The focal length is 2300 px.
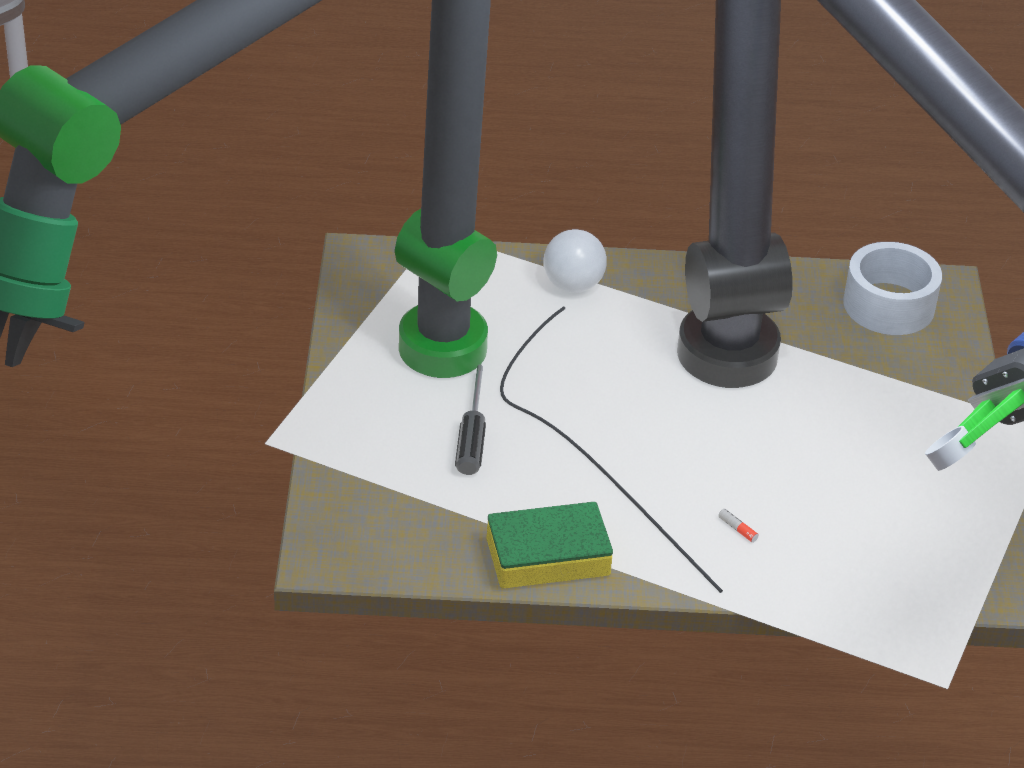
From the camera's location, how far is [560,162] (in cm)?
388.0

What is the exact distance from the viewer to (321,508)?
218.2 cm

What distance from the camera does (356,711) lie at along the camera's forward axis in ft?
9.723

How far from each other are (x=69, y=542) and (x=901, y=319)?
130.5 cm

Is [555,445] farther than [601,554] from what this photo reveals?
Yes

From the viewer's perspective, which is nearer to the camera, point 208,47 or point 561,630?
point 208,47

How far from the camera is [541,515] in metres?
2.140

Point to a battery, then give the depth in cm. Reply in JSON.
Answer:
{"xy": [738, 525], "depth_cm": 217.6}

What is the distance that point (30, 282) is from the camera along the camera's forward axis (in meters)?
1.818

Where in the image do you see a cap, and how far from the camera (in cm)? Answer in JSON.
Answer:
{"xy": [948, 449], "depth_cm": 182.2}

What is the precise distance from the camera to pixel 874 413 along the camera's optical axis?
7.602ft

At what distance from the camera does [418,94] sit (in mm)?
4012

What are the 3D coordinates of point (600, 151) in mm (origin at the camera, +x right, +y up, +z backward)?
(150, 395, -3909)

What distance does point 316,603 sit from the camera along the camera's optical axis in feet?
6.926

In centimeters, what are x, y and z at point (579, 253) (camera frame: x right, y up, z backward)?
(7.0, 13.6, -239.4)

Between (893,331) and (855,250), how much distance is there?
52.97 inches

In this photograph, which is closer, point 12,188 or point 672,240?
point 12,188

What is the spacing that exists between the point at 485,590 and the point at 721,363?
0.375 meters

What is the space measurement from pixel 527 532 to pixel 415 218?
34.8 cm
